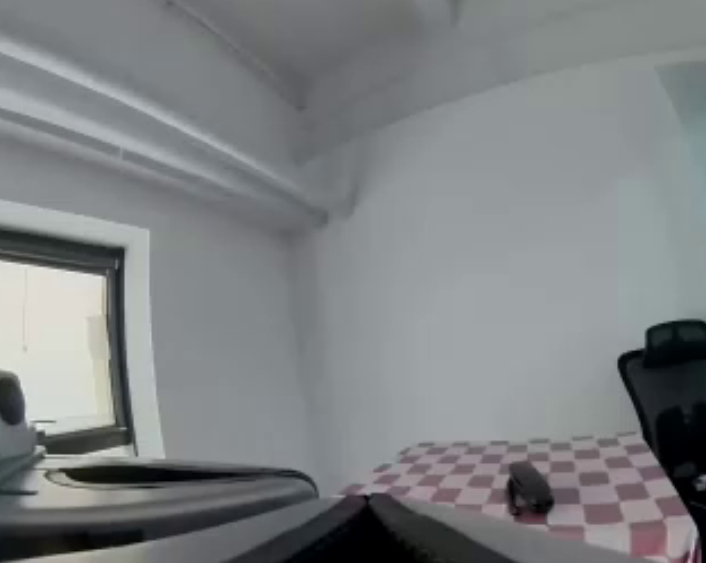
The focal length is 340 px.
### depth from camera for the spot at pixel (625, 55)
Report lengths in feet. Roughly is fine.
5 ft.

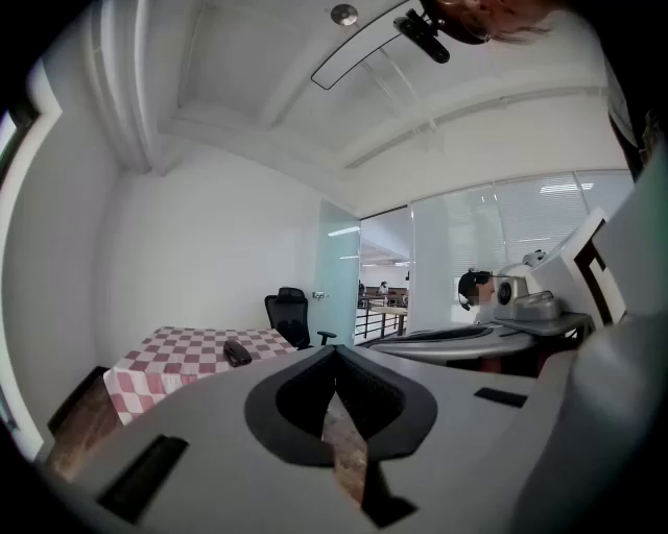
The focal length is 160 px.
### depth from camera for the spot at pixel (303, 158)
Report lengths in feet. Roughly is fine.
7 ft.

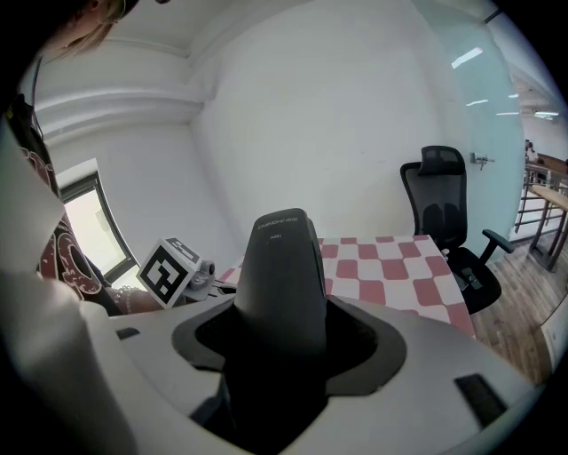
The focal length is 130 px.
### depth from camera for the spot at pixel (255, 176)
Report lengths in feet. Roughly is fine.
4 ft.

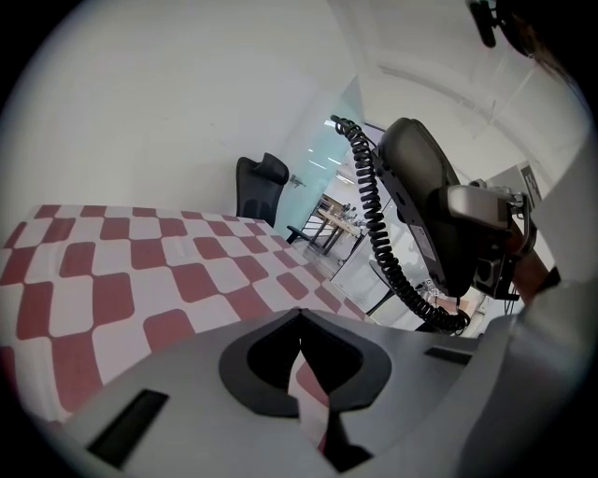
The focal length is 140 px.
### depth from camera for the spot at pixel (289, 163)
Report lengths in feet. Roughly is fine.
4 ft.

